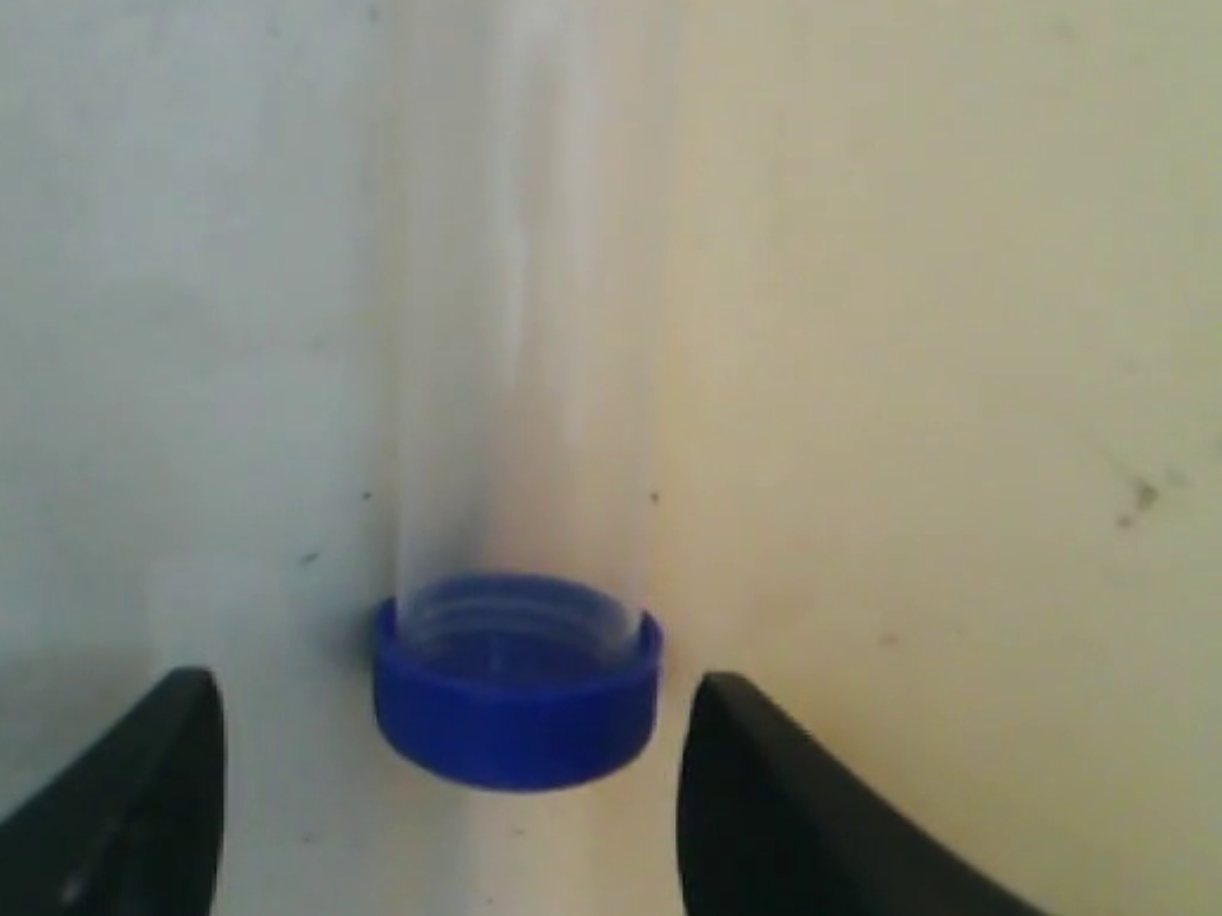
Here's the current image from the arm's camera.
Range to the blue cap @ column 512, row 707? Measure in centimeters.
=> 11.6
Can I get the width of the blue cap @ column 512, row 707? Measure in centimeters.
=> 3.0
